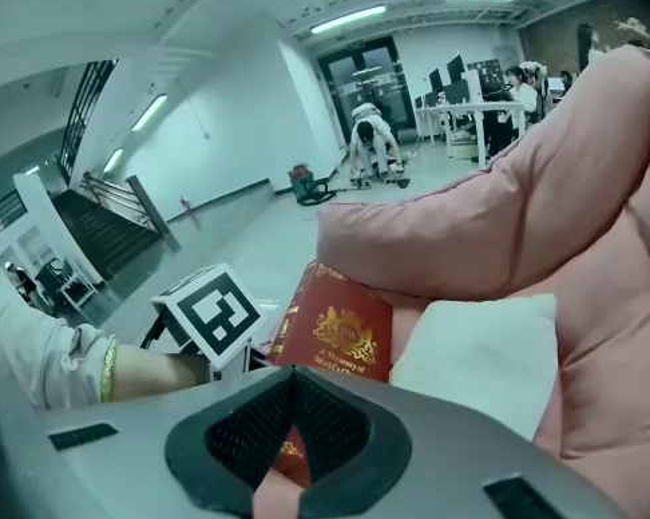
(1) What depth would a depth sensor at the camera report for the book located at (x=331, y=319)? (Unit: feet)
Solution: 0.8 ft.
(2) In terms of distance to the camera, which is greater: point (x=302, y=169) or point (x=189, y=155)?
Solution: Point (x=189, y=155) is the farther one.
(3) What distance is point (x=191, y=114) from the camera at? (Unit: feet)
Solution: The depth is 9.1 ft.
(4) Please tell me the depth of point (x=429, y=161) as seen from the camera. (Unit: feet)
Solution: 8.7 ft or so.
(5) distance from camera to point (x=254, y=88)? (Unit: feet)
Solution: I'd say 8.0 ft.
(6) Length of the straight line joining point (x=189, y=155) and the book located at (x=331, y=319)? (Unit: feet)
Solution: Straight line: 15.0 ft.
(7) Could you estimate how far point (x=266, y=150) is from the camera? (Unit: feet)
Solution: Looks like 9.9 ft.
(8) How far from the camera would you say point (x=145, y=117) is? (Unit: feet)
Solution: The depth is 7.9 ft.
